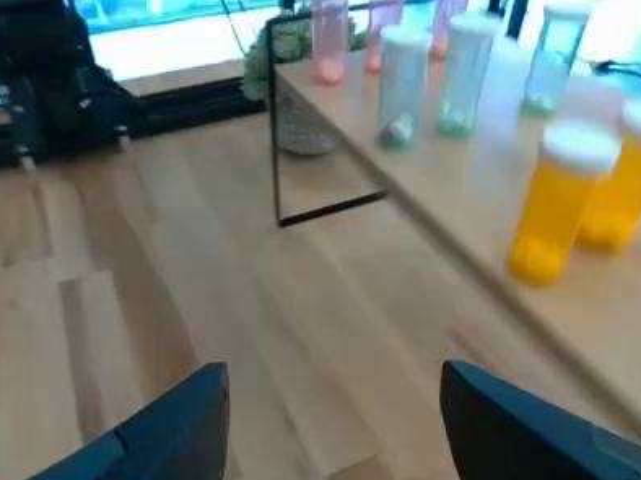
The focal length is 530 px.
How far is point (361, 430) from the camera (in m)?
0.34
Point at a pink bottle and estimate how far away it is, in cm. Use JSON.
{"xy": [324, 41], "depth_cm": 36.2}
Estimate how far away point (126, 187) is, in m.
0.55
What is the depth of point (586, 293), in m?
0.22
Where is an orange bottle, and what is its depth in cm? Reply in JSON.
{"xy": [578, 158], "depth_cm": 17.9}
